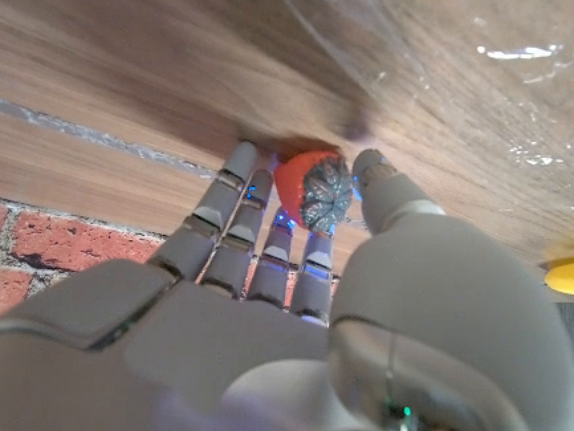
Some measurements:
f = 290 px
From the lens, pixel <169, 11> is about 10 cm away.
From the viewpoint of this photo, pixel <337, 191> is 14 cm away.
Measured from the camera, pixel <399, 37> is 10 cm away.
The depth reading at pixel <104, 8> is 10 cm.
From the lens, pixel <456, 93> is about 11 cm away.
